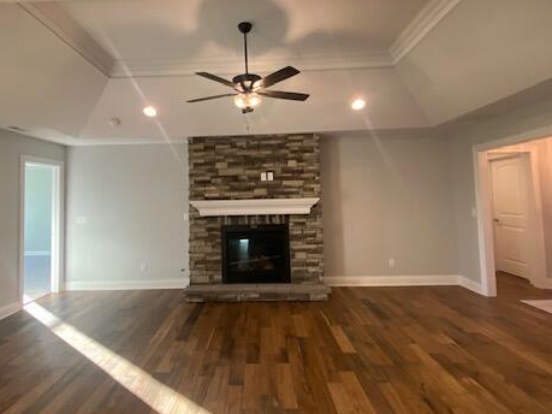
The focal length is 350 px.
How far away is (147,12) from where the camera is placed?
2.89 metres

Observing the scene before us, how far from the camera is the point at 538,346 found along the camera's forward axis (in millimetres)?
3626

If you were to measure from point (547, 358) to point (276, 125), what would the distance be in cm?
384

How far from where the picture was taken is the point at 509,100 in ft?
12.9

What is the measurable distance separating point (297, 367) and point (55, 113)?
3971 mm

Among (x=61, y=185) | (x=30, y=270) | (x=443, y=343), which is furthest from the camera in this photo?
(x=30, y=270)

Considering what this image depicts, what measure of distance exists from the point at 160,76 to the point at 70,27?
1.20 metres

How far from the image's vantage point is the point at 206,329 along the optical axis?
400 centimetres

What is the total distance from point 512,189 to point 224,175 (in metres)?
4.87

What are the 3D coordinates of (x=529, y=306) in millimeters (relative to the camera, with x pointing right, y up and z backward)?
(3181, -1228, -4850)

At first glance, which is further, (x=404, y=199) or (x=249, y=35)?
(x=404, y=199)

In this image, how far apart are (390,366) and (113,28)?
397 cm

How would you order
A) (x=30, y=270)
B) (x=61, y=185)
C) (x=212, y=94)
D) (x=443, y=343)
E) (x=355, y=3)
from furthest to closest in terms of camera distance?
(x=30, y=270)
(x=61, y=185)
(x=212, y=94)
(x=443, y=343)
(x=355, y=3)

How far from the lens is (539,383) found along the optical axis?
2934mm

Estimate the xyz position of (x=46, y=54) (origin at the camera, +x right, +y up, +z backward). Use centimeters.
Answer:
(-221, 146, -310)

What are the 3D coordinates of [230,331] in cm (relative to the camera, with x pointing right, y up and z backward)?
(-52, -135, -394)

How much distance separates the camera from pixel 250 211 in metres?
5.30

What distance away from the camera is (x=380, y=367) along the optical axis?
3148mm

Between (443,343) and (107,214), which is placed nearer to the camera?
(443,343)

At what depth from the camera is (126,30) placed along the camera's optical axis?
10.5ft

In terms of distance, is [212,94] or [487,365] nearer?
[487,365]

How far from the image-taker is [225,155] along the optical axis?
5374 millimetres

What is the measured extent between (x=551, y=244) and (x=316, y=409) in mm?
5195
